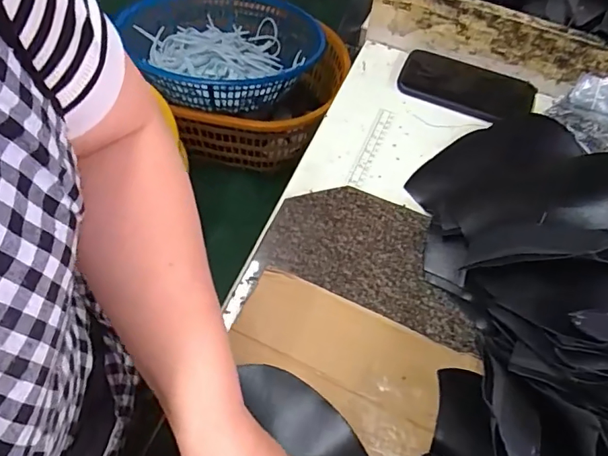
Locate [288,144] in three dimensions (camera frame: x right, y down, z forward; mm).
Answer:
(-42, -232, 1358)

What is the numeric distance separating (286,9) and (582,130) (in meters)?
1.069

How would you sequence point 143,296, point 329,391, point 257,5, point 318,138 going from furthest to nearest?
point 257,5 → point 318,138 → point 329,391 → point 143,296

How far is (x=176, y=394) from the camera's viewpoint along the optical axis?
0.283 metres

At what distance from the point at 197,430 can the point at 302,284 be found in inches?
7.89

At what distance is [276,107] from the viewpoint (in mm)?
1644

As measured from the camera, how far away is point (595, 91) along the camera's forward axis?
0.610m

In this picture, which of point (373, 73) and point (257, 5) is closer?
point (373, 73)

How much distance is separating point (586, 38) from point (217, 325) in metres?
0.574

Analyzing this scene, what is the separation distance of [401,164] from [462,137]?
88 mm

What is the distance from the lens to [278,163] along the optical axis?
1.406 metres

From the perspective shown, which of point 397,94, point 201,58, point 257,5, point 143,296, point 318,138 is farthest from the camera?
point 257,5

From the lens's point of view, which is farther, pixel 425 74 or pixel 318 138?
pixel 425 74

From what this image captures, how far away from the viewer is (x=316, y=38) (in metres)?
1.428

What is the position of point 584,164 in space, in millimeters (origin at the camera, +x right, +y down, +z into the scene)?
(280, -64, 485)

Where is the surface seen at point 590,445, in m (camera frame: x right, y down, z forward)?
(0.180, 0.136, 0.304)

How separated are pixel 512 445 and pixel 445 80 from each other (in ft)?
1.761

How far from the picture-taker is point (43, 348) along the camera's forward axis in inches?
7.78

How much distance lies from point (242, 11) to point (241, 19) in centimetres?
3.5

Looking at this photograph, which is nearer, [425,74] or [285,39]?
[425,74]

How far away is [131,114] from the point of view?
0.290m

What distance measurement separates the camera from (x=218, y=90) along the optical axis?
3.709 ft

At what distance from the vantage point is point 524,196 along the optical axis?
1.598 feet
